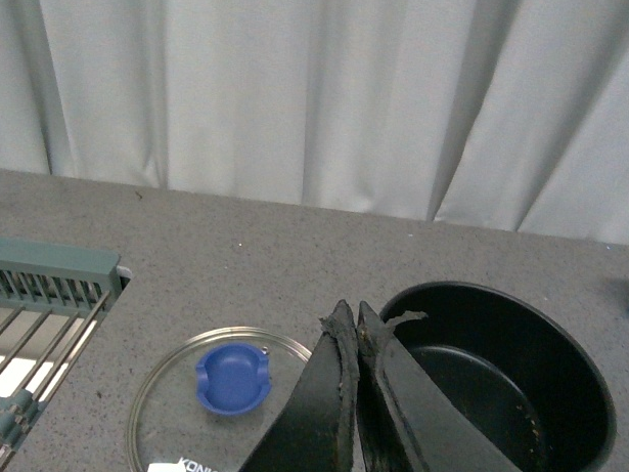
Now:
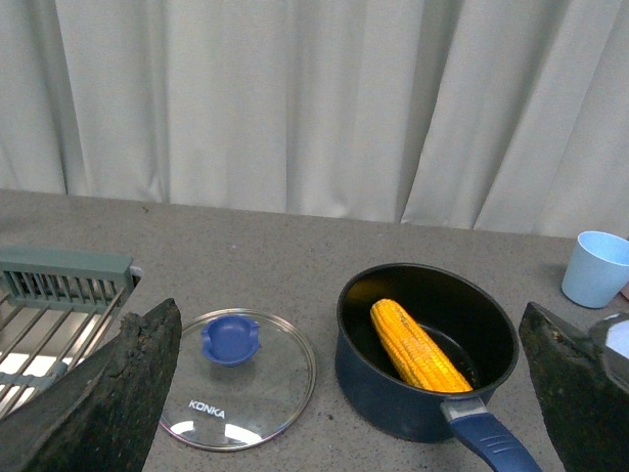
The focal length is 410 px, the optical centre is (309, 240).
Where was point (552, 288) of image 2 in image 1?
[618, 308]
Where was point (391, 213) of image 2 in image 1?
[423, 209]
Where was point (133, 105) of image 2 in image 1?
[125, 73]
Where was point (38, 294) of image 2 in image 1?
[10, 292]
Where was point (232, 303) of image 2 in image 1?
[236, 317]
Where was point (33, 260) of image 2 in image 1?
[3, 255]
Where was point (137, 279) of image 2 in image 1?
[125, 280]
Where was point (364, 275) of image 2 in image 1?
[405, 297]
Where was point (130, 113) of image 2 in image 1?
[121, 81]
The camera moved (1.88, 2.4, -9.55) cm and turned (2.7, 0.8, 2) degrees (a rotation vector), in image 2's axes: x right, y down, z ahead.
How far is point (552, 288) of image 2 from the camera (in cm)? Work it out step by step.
In image 1: (618, 308)
Lens distortion: small
Corrected for the turn = (618, 308) rotated by (-2.7, -0.8, -2) degrees = (614, 316)
Parallax in x = 614 - 552 = 62 px
Pixels from centre = 614 - 309 = 305 px
Depth = (focal length * move right - pixels from centre * move ahead) / parallax = (410 * 1.88 - 305 * (-9.55)) / 62 = (770.8 - (-2912.75)) / 62 = 3683.55 / 62 = 59.4 cm
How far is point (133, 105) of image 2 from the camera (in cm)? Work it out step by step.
In image 1: (125, 73)
Lens distortion: small
Corrected for the turn = (125, 73) rotated by (-2.7, -0.8, -2) degrees = (116, 101)
Parallax in x = 116 - 133 = -17 px
Pixels from centre = 116 - 309 = -193 px
Depth = (focal length * move right - pixels from centre * move ahead) / parallax = (410 * 1.88 - (-193) * (-9.55)) / (-17) = (770.8 - 1843.15) / (-17) = -1072.35 / (-17) = 63.1 cm
